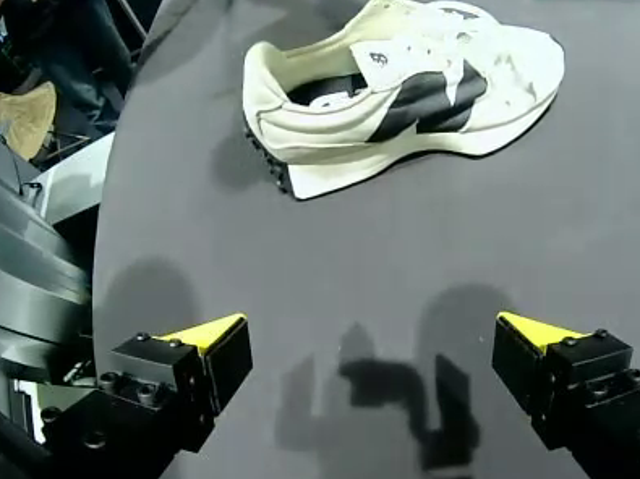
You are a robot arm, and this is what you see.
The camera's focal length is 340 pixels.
1. Tell which is farther away: pixel column 159, row 164 or pixel column 269, row 353.
pixel column 159, row 164
2. Tell which is farther away: pixel column 182, row 368 or pixel column 600, row 193.
pixel column 600, row 193
3. Tell which is farther away: pixel column 588, row 351 or pixel column 354, row 115.
pixel column 354, row 115
4. If I'm looking through this camera, how far away is pixel column 436, row 86?
about 8.2 inches
5. If I drew a straight line from pixel column 436, row 86 to pixel column 354, row 115, how long would it be?
about 2.4 inches
